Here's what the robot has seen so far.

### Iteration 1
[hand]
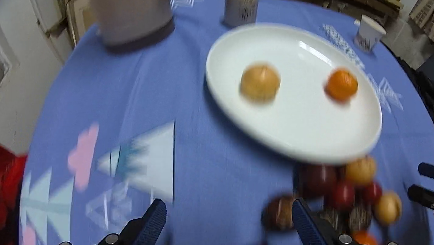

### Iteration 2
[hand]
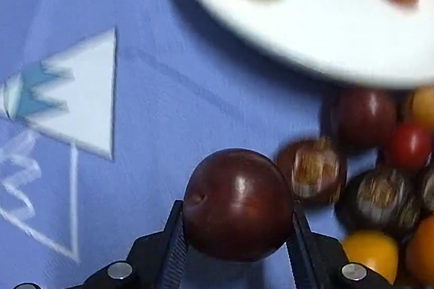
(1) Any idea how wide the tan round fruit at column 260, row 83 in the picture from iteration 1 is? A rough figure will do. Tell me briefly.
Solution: Around 43 millimeters across.
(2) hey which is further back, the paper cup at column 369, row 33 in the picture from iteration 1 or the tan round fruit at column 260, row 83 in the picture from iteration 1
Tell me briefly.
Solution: I'd go with the paper cup.
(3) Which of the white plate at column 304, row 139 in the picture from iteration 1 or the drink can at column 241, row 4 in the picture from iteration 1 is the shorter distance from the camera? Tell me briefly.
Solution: The white plate is closer.
